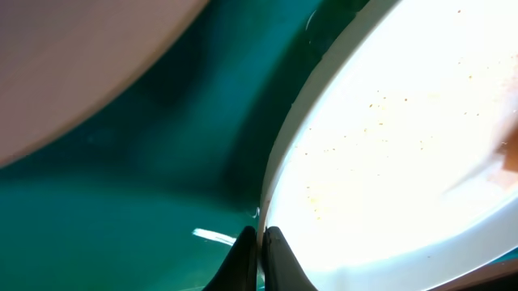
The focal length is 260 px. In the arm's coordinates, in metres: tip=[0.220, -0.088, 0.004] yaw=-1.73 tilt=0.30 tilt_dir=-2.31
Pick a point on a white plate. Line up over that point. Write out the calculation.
White plate: at (400, 121)
Spot straight below the gripper: (251, 217)
Error right in the picture ≈ 0.053 m
Error up in the picture ≈ 0.037 m
Picture right, in the arm's axes = (cos(yaw), sin(yaw)) = (cos(-1.73), sin(-1.73)) = (-0.159, -0.987)
Picture up, in the arm's axes = (-sin(yaw), cos(yaw)) = (0.987, -0.159)
Move = error right × picture right + error up × picture up = 0.053 × (-0.159, -0.987) + 0.037 × (0.987, -0.159) = (0.028, -0.058) m
Target = tip + move = (0.220, -0.088) + (0.028, -0.058) = (0.248, -0.146) m
Length of the move = √(0.028² + (-0.058)²) = 0.064 m
Lined up already (within 0.02 m)? 0.064 ≥ 0.02, so no
